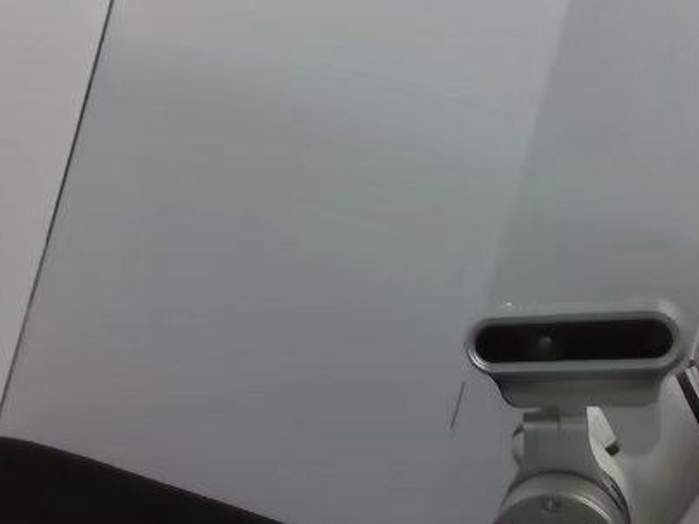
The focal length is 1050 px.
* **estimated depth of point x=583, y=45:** 35.9in
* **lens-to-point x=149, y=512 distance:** 35.4in
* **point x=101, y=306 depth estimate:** 36.2in
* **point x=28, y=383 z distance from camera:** 36.7in
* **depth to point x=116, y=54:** 35.2in
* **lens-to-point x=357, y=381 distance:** 35.5in
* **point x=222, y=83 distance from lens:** 35.0in
